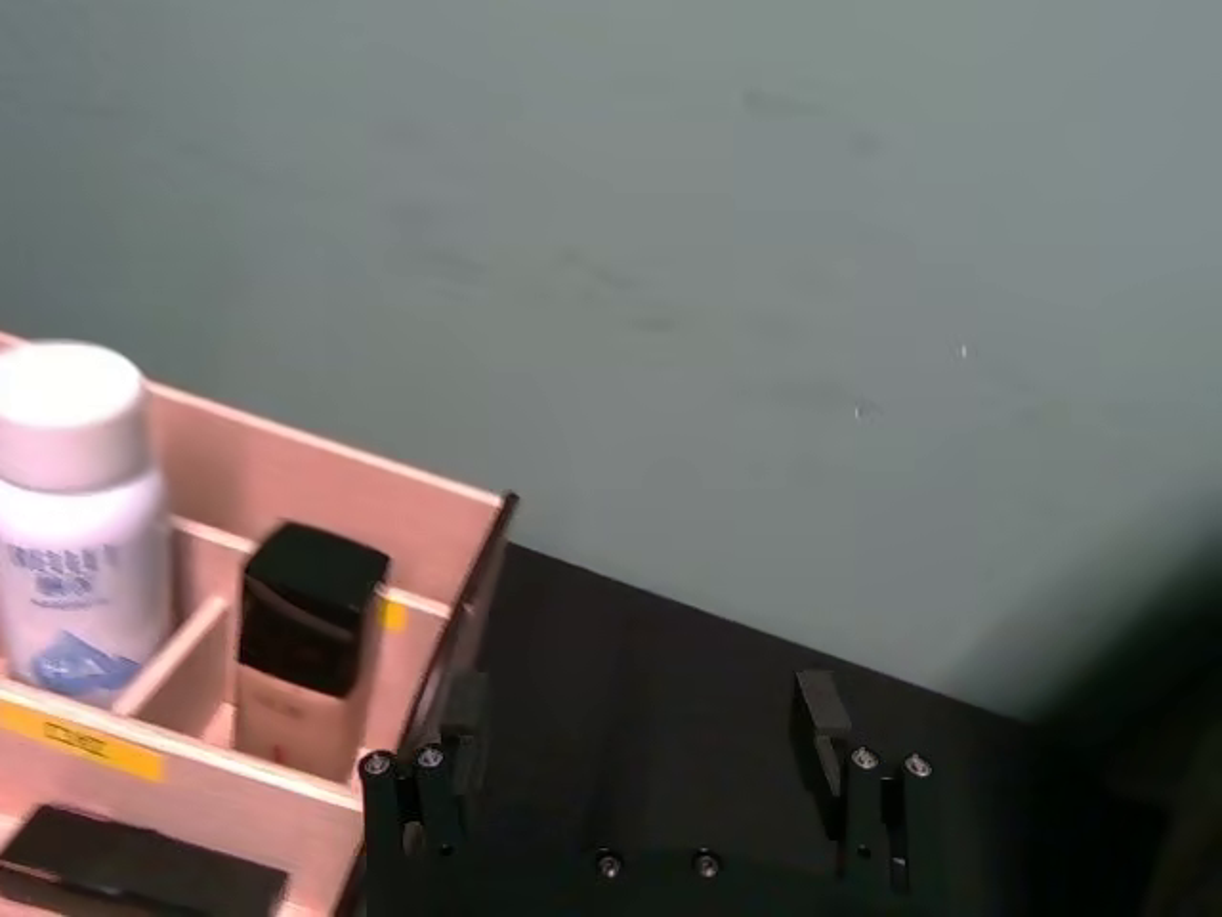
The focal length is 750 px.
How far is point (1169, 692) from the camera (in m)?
0.480
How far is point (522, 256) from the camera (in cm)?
40.8
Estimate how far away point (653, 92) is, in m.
0.357
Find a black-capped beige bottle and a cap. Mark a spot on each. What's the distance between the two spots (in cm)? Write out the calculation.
Black-capped beige bottle: at (312, 600), depth ≈ 21.4 cm
Cap: at (73, 425), depth ≈ 18.5 cm
Difference across the image ≈ 6.9 cm
Depth difference = 21.4 - 18.5 = 2.9 cm
Total distance = √(difference across the image² + depth difference²) = √(6.9² + 2.9²) = 7.5 cm
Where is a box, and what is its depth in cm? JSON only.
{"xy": [149, 763], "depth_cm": 20.9}
